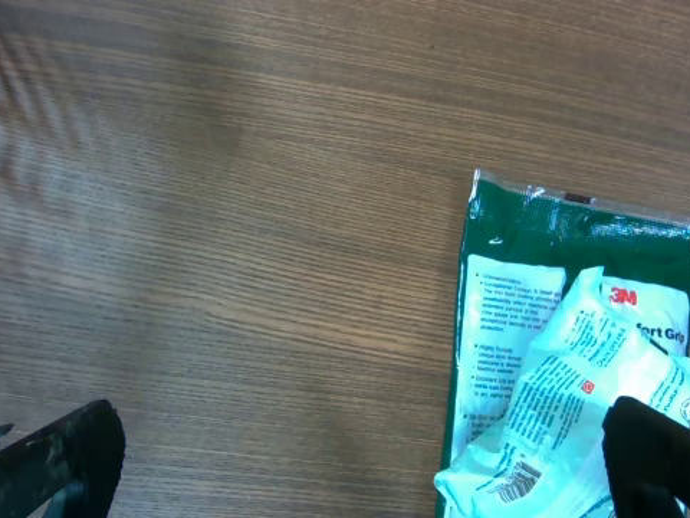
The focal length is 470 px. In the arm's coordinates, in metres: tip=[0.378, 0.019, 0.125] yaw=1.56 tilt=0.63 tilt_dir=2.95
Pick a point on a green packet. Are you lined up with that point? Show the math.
Green packet: pixel (545, 232)
Spot straight below the gripper: (327, 374)
Gap right in the picture ≈ 0.114 m
Gap up in the picture ≈ 0.075 m
Picture right, in the arm's axes = (cos(yaw), sin(yaw)) = (cos(1.56), sin(1.56)) = (0.011, 1.000)
Picture up, in the arm's axes = (-sin(yaw), cos(yaw)) = (-1.000, 0.011)
Move = gap right × picture right + gap up × picture up = 0.114 × (0.011, 1.000) + 0.075 × (-1.000, 0.011) = (-0.074, 0.115) m
New position = tip + move = (0.378, 0.019) + (-0.074, 0.115) = (0.304, 0.134) m
Length of the move = √((-0.074)² + 0.115²) = 0.137 m
Lined up (within 0.02 m)? 0.137 ≥ 0.02, so no
